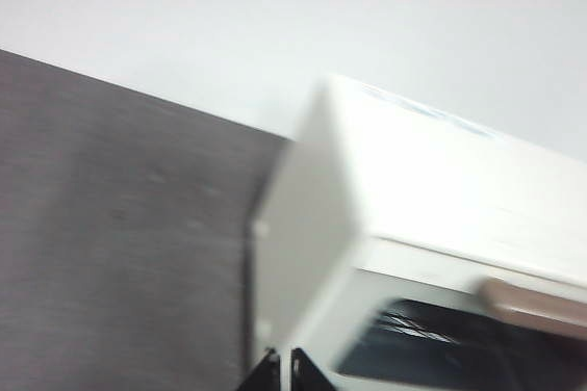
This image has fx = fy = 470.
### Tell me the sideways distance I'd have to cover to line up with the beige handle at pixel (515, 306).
Right by 12.2 centimetres

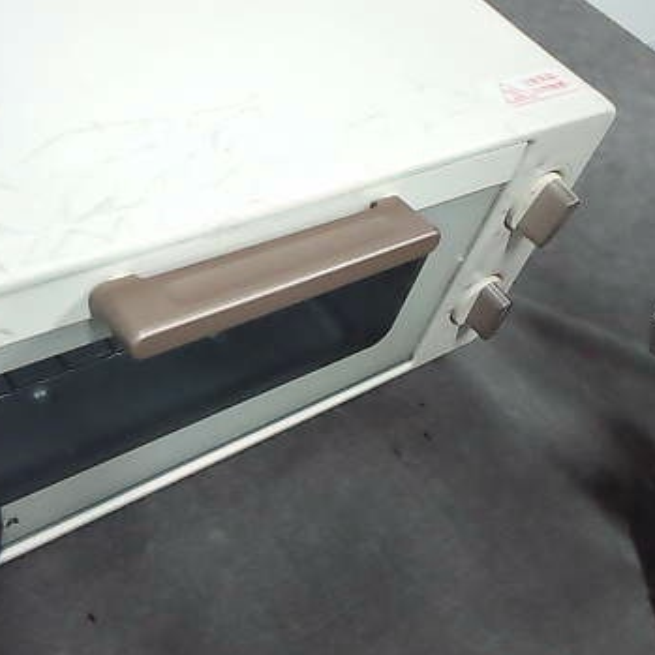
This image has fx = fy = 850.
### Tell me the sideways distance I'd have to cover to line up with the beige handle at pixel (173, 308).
Left by 4.6 centimetres

